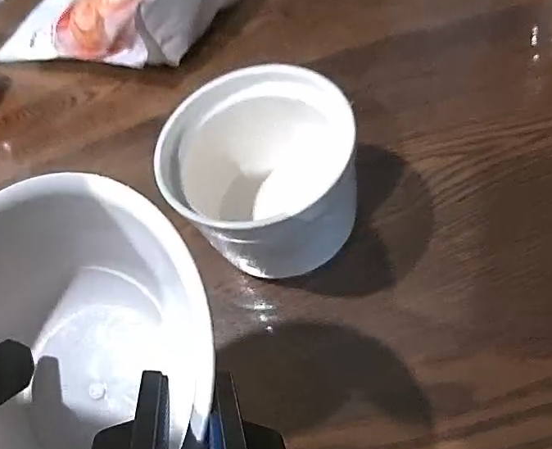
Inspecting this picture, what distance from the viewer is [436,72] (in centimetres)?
28.3

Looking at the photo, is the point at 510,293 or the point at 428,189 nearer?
the point at 510,293

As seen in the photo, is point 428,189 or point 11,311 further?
point 428,189

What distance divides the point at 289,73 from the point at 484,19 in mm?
174

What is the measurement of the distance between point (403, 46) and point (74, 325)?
0.25m

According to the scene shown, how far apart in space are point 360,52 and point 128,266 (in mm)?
219

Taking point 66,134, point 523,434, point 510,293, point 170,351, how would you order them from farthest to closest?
point 66,134 → point 510,293 → point 523,434 → point 170,351

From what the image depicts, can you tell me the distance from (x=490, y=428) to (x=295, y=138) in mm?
154

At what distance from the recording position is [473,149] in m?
0.25

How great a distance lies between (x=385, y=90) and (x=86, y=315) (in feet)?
0.69

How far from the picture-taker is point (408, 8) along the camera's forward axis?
1.048 feet

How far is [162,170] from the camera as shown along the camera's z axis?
0.21m

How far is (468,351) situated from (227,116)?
0.493 feet

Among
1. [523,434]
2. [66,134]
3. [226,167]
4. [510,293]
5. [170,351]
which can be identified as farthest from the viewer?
[66,134]

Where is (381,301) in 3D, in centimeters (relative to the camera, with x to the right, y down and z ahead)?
(4.8, 3.4, 22.1)

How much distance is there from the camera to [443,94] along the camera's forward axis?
0.898 ft

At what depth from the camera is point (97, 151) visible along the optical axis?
31.8 centimetres

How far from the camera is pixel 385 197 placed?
0.25m

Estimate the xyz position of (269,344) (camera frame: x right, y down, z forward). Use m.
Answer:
(-0.002, 0.054, 0.222)

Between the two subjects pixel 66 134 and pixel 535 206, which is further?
pixel 66 134

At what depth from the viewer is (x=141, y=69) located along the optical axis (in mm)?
353

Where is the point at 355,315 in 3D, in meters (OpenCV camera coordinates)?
(0.036, 0.040, 0.221)

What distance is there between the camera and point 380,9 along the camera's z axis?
326mm
